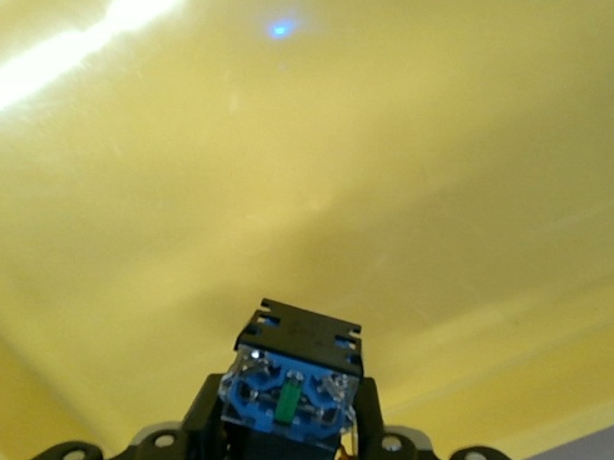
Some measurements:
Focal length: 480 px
> Which has more distance from the camera: the spot at (286, 115) or the spot at (156, 397)?
the spot at (156, 397)
> the tray floor located at (422, 176) further than 40 centimetres from cam
no
> what is distance of the spot at (263, 66) to the camera
16.2 centimetres
